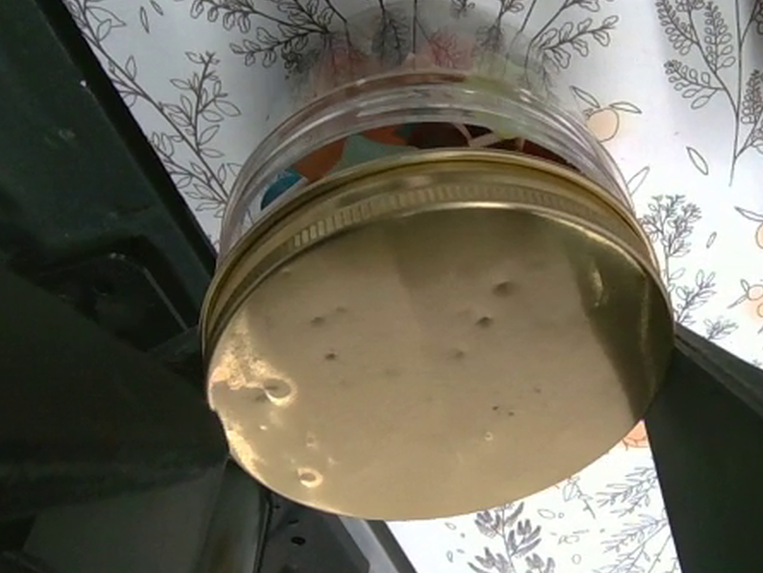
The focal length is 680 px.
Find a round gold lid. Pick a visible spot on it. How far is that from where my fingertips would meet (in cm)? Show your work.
Where the fingertips would meet: pixel (443, 326), depth ≈ 14.9 cm
Round gold lid: pixel (443, 330), depth ≈ 11.0 cm
Forward = object depth - fingertip depth = 11.0 - 14.9 = -3.9 cm
Right of the fingertips ≈ 0.0 cm
Down from the fingertips ≈ -0.4 cm
Distance = √(forward² + right² + down²) = √((-3.9)² + 0.0² + (-0.4)²) = 3.9 cm
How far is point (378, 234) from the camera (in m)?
0.098
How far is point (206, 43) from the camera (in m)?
0.161
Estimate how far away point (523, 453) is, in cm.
13.3
